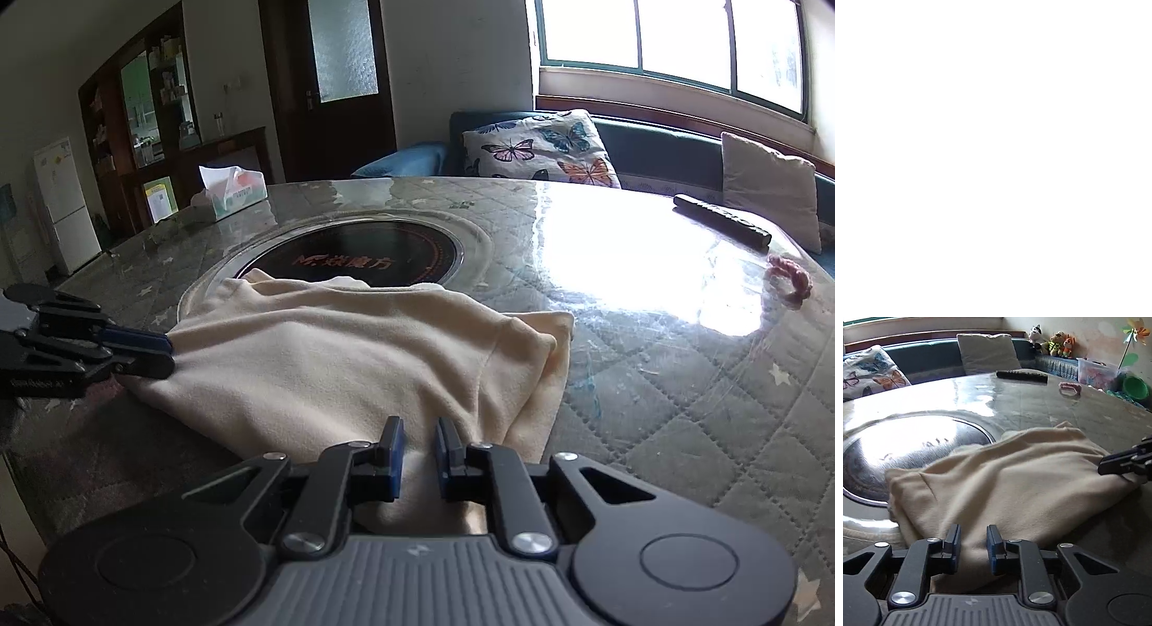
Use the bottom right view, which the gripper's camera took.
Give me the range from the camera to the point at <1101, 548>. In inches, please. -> Maybe 7.6 inches.
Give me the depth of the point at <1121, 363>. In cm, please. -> It's about 166.5 centimeters away.
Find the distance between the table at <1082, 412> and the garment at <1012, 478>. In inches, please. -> Estimated: 13.3 inches.
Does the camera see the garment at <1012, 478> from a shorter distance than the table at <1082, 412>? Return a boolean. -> true
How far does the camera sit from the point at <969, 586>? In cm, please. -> Maybe 14.3 centimeters.
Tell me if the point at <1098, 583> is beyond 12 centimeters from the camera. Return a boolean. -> false
